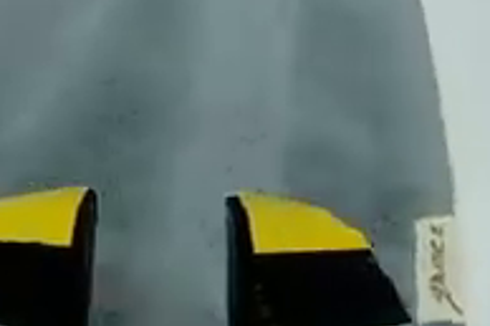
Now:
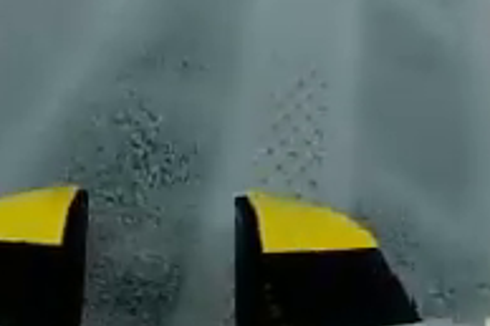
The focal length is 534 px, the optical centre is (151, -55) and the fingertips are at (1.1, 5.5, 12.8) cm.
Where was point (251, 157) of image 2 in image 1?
[214, 141]
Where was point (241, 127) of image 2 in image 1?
[204, 114]
